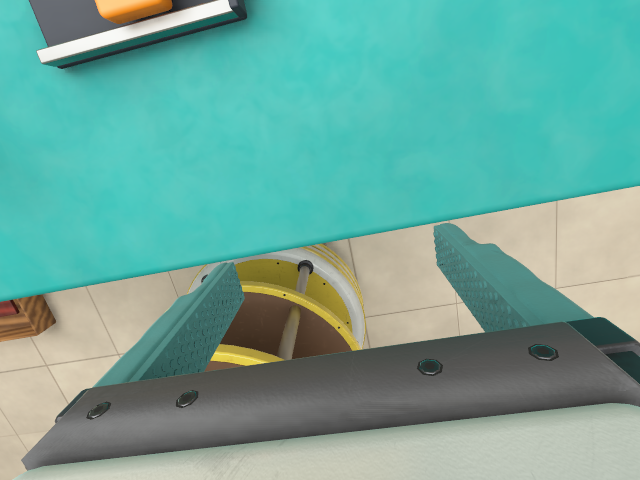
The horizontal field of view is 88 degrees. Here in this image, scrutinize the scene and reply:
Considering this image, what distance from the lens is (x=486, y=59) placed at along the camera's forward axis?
297mm

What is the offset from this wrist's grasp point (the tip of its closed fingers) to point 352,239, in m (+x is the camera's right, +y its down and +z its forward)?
(0.105, -0.015, 0.964)

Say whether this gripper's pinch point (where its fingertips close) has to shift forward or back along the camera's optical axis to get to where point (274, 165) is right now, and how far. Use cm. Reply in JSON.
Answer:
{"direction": "forward", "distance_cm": 15.3}

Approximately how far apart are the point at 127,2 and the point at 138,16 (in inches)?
0.64

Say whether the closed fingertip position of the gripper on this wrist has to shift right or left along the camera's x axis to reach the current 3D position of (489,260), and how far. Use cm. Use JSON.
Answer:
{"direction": "right", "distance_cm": 5.5}

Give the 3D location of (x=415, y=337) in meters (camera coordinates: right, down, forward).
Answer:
(0.365, 0.372, 1.262)

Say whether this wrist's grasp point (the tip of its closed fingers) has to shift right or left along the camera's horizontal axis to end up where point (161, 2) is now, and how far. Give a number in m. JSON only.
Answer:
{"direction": "left", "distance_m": 0.134}

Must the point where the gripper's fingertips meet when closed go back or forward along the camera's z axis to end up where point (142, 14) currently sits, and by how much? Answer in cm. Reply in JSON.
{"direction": "forward", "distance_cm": 8.9}

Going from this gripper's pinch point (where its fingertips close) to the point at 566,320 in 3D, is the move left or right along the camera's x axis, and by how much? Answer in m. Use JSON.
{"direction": "right", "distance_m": 0.054}

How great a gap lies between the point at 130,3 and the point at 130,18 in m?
0.019

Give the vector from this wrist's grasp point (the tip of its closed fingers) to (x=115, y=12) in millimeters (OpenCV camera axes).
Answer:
(-171, -195, 79)

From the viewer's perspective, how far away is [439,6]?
28.6 centimetres

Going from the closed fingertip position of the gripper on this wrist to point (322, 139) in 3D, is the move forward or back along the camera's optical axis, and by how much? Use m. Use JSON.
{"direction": "forward", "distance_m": 0.142}

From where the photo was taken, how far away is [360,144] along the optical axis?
0.327 meters

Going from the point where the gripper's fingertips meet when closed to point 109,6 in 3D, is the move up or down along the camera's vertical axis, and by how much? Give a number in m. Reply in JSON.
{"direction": "up", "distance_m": 0.198}

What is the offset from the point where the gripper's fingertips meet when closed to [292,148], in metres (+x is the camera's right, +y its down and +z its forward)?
(-0.035, -0.105, 0.147)

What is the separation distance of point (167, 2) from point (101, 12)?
52 millimetres

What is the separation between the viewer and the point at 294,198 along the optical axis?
34.8 cm

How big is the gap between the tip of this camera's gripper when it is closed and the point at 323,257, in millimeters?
810

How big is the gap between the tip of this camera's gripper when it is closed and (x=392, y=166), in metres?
0.183
